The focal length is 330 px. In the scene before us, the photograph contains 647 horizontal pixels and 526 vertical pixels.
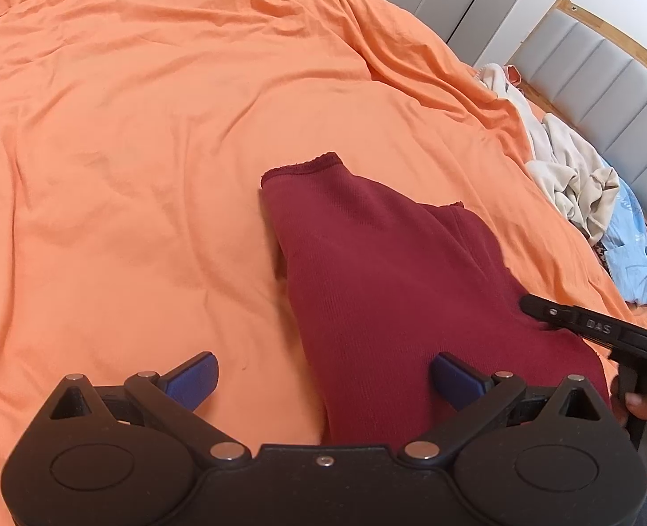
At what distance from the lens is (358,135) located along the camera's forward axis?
0.404m

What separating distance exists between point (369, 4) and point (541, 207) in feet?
1.896

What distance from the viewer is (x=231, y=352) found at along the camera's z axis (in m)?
0.190

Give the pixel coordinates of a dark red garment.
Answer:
(383, 280)

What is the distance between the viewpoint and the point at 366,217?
229 mm

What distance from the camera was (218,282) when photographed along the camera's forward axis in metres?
0.216

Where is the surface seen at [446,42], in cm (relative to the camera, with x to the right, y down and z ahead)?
(70.4, -128.8, 151.7)

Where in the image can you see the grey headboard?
(605, 80)

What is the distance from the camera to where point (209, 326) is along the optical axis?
7.68 inches

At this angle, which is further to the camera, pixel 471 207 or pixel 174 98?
pixel 471 207

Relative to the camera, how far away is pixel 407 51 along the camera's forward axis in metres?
0.621

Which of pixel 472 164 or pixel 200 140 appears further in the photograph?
pixel 472 164

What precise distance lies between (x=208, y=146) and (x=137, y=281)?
154 millimetres

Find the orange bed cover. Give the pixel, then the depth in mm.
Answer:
(122,146), 250 mm

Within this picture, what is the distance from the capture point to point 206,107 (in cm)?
32.2

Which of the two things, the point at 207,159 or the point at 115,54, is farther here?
the point at 115,54

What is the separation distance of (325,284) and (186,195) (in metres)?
0.142

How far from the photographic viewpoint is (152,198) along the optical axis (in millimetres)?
235

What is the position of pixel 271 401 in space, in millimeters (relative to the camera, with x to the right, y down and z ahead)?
(-30, 80, 178)

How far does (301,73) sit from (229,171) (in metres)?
0.285
